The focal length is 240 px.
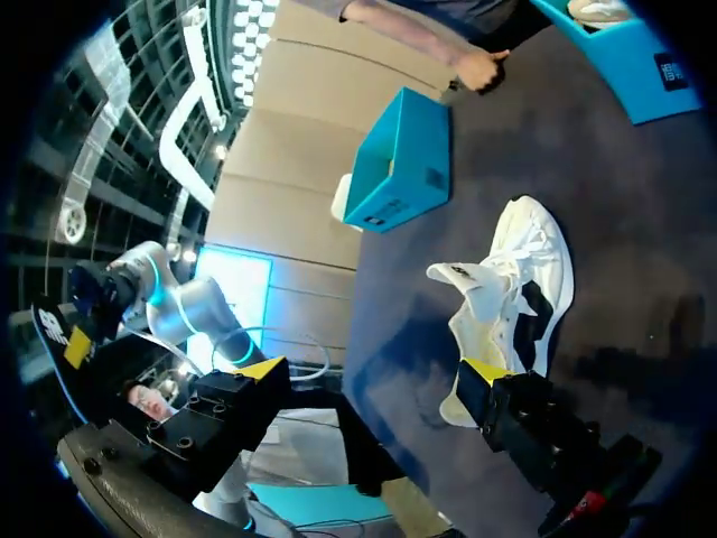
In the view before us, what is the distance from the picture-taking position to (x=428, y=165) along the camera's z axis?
1.488 ft

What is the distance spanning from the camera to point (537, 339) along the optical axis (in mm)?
203

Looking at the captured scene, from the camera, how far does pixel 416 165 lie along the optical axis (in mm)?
441

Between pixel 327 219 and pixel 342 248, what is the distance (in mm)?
298

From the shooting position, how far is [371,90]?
1693 millimetres

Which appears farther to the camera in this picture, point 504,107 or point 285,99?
point 285,99

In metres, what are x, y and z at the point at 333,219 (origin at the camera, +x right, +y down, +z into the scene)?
(-0.373, -0.514, 2.077)

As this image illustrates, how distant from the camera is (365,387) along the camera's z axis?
72.2 centimetres

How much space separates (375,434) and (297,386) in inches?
64.17

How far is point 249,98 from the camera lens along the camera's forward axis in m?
3.96

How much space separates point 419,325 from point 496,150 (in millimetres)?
395

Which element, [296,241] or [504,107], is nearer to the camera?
[504,107]

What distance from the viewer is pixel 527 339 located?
19.9 cm

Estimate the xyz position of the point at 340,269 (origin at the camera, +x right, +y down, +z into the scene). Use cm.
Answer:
(-31.0, -5.6, 210.8)

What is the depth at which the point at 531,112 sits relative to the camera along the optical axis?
10.26 inches

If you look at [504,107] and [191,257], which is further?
[191,257]

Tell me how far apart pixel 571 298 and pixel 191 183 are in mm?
5572

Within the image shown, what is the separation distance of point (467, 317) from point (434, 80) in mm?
2340

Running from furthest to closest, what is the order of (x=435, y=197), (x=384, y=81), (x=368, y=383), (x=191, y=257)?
1. (x=191, y=257)
2. (x=384, y=81)
3. (x=368, y=383)
4. (x=435, y=197)

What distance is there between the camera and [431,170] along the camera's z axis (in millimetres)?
456

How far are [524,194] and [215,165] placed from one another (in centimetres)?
644.4

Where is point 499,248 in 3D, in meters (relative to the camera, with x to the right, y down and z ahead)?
(0.149, -0.033, 0.254)

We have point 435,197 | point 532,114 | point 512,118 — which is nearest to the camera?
point 532,114
